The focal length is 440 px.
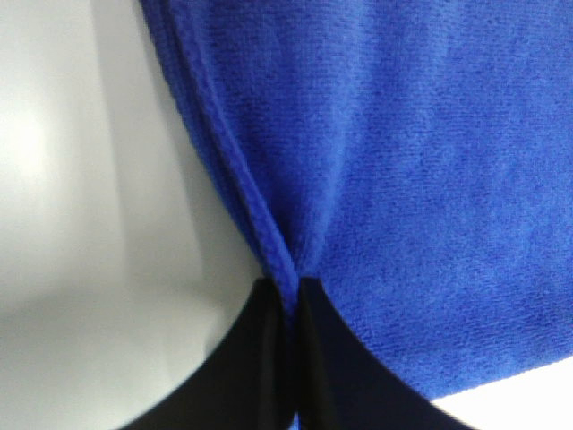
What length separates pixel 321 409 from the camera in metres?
0.064

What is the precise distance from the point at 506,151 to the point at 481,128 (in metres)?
0.013

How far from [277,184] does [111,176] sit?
0.141 ft

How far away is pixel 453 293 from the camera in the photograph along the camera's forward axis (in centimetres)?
14.9

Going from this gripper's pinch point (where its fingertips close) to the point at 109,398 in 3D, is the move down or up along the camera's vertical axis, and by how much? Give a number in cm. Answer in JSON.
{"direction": "down", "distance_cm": 2.3}

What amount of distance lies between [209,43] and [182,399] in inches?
3.32

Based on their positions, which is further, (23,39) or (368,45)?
(368,45)

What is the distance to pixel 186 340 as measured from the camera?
12.6 centimetres

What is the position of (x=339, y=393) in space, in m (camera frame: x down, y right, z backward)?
(0.030, 0.008, -0.068)

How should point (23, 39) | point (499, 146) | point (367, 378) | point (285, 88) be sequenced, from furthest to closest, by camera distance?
point (499, 146)
point (285, 88)
point (23, 39)
point (367, 378)

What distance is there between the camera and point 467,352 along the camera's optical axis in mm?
153

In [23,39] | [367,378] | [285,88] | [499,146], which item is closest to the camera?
[367,378]

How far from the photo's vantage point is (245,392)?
68mm

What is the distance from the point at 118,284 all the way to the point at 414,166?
93 millimetres

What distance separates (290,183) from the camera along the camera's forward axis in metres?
0.123

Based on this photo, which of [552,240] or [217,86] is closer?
[217,86]

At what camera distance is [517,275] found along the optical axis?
158 millimetres

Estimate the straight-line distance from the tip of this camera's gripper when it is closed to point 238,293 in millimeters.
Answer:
16

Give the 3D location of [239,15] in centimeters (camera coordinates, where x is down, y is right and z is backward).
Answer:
(-4.7, -1.2, -11.6)

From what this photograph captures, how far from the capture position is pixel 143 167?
0.369 feet

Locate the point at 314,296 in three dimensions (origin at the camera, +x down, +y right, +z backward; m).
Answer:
(0.024, 0.007, -0.105)

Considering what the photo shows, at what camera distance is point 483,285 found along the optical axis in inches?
6.05

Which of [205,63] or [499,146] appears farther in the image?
[499,146]

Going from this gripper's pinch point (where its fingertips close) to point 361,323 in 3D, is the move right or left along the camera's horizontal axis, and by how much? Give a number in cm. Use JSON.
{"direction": "right", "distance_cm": 2.4}

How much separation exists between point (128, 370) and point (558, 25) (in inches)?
6.82

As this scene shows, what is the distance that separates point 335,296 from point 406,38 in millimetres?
80

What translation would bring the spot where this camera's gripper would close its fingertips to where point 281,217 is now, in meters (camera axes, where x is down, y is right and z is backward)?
(-0.026, -0.001, -0.003)
